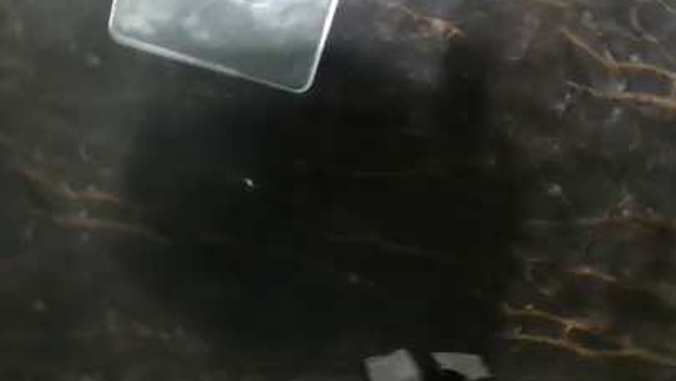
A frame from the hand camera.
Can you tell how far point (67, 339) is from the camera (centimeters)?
43.0cm.

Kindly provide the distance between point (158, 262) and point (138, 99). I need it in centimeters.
9.2cm.

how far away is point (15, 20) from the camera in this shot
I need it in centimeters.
37.9cm.

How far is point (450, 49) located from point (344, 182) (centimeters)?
8.9cm.

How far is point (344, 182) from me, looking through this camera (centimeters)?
41.5cm.

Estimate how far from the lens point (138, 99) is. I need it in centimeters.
39.4cm.

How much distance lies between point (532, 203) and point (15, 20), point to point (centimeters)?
29.0cm.

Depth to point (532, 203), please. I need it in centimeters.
42.8cm.

